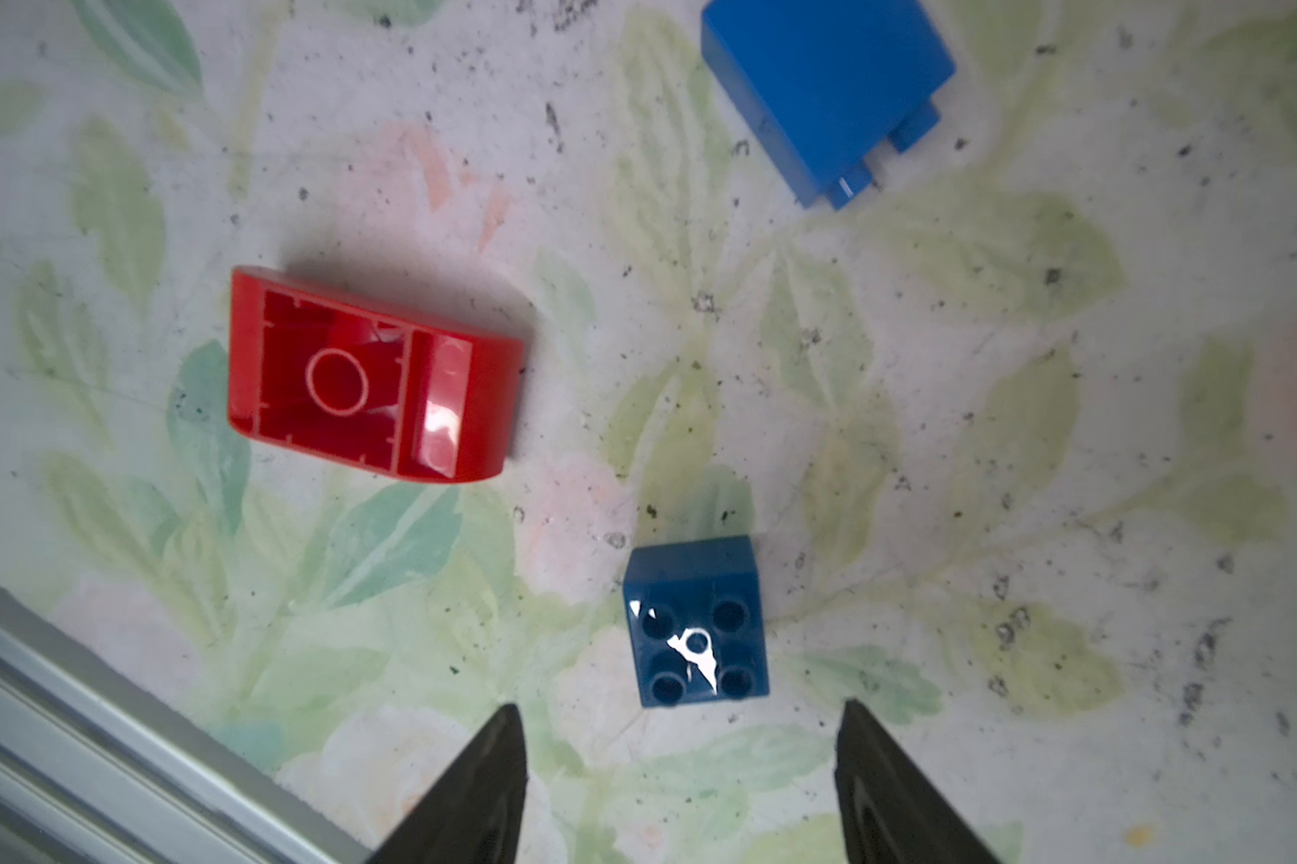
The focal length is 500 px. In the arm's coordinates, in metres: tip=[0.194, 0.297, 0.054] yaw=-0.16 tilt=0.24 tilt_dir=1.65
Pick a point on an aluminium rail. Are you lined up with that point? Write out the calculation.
Aluminium rail: pixel (102, 744)
Going straight down, the gripper lands at: (691, 638)
Error right in the image ≈ -0.194 m
Error up in the image ≈ -0.059 m
Image right, in the arm's axes = (cos(yaw), sin(yaw)) = (cos(-0.16), sin(-0.16)) = (0.987, -0.159)
Image up, in the arm's axes = (-sin(yaw), cos(yaw)) = (0.159, 0.987)
Move = error right * image right + error up * image up = -0.194 * (0.987, -0.159) + (-0.059) * (0.159, 0.987) = (-0.201, -0.027) m
Target = tip + move = (0.194, 0.297) + (-0.201, -0.027) = (-0.007, 0.270) m
Length of the move = sqrt((-0.201)^2 + (-0.027)^2) = 0.203 m
Lined up (within 0.02 m)? 0.203 >= 0.02, so no
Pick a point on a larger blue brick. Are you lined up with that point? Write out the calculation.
Larger blue brick: pixel (825, 80)
Going straight down, the gripper lands at: (691, 638)
Error right in the image ≈ 0.025 m
Error up in the image ≈ 0.111 m
Image right, in the arm's axes = (cos(yaw), sin(yaw)) = (cos(-0.16), sin(-0.16)) = (0.987, -0.159)
Image up, in the arm's axes = (-sin(yaw), cos(yaw)) = (0.159, 0.987)
Move = error right * image right + error up * image up = 0.025 * (0.987, -0.159) + 0.111 * (0.159, 0.987) = (0.042, 0.106) m
Target = tip + move = (0.194, 0.297) + (0.042, 0.106) = (0.236, 0.403) m
Length of the move = sqrt(0.042^2 + 0.106^2) = 0.114 m
Lined up (within 0.02 m)? 0.114 >= 0.02, so no
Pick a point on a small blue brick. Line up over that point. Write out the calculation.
Small blue brick: pixel (697, 623)
Going straight down, the gripper lands at: (691, 638)
Error right in the image ≈ 0.001 m
Error up in the image ≈ 0.003 m
Image right, in the arm's axes = (cos(yaw), sin(yaw)) = (cos(-0.16), sin(-0.16)) = (0.987, -0.159)
Image up, in the arm's axes = (-sin(yaw), cos(yaw)) = (0.159, 0.987)
Move = error right * image right + error up * image up = 0.001 * (0.987, -0.159) + 0.003 * (0.159, 0.987) = (0.001, 0.003) m
Target = tip + move = (0.194, 0.297) + (0.001, 0.003) = (0.195, 0.300) m
Length of the move = sqrt(0.001^2 + 0.003^2) = 0.003 m
Lined up to begin with (within 0.02 m)? 0.003 < 0.02, so yes
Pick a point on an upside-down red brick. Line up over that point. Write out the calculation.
Upside-down red brick: pixel (372, 377)
Going straight down, the gripper lands at: (691, 638)
Error right in the image ≈ -0.075 m
Error up in the image ≈ 0.057 m
Image right, in the arm's axes = (cos(yaw), sin(yaw)) = (cos(-0.16), sin(-0.16)) = (0.987, -0.159)
Image up, in the arm's axes = (-sin(yaw), cos(yaw)) = (0.159, 0.987)
Move = error right * image right + error up * image up = -0.075 * (0.987, -0.159) + 0.057 * (0.159, 0.987) = (-0.065, 0.068) m
Target = tip + move = (0.194, 0.297) + (-0.065, 0.068) = (0.129, 0.365) m
Length of the move = sqrt((-0.065)^2 + 0.068^2) = 0.094 m
Lined up to begin with (within 0.02 m)? 0.094 >= 0.02, so no
